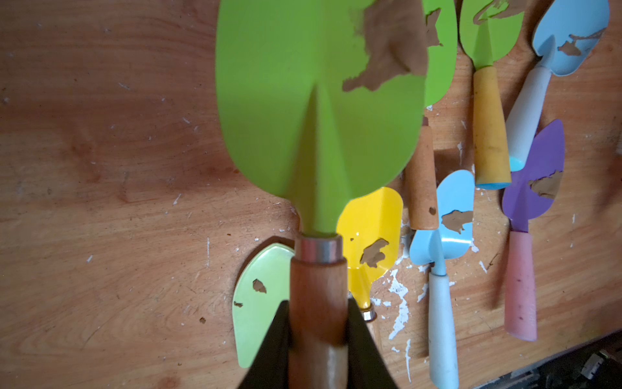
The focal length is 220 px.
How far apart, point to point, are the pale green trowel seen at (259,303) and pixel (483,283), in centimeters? 24.7cm
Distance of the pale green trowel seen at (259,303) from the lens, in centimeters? 17.9cm
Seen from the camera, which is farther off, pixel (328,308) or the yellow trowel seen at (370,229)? the yellow trowel seen at (370,229)
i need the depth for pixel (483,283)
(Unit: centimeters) 24.8cm
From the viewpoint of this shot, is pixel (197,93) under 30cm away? yes
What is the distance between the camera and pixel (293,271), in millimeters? 74mm
